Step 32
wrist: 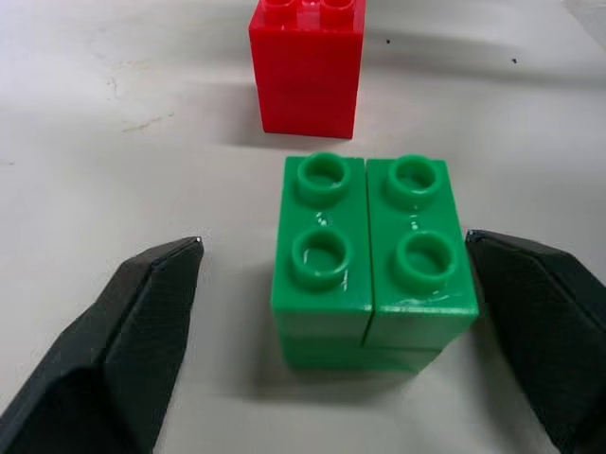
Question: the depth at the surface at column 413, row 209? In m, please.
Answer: 0.072

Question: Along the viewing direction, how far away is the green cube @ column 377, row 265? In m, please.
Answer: 0.065

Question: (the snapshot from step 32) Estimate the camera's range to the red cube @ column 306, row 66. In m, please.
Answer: 0.105

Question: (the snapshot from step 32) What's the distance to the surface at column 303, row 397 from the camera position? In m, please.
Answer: 0.082

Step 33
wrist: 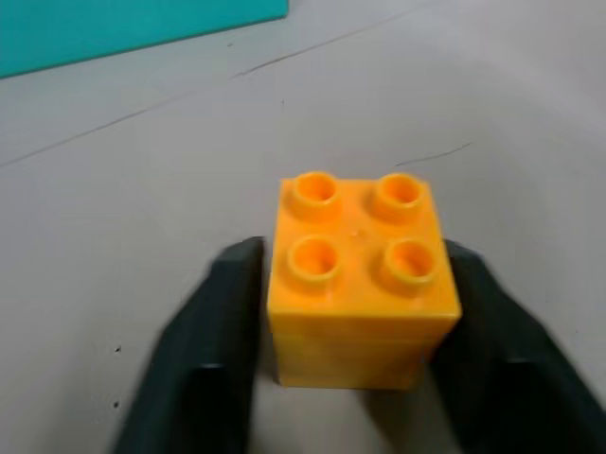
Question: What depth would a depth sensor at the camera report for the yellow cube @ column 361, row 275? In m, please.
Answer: 0.068

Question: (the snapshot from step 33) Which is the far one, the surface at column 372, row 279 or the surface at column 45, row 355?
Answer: surface at column 45, row 355

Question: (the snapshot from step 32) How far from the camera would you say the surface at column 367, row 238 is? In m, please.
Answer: 0.069

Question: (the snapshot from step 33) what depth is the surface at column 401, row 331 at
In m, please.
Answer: 0.067

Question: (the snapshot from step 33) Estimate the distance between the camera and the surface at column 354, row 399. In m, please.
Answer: 0.084

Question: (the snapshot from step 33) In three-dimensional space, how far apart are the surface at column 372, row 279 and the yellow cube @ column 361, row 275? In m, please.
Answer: 0.002

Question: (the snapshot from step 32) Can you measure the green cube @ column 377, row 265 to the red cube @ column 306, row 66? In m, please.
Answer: 0.067

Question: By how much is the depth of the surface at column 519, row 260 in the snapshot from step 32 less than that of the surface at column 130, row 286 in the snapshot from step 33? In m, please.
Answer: 0.026

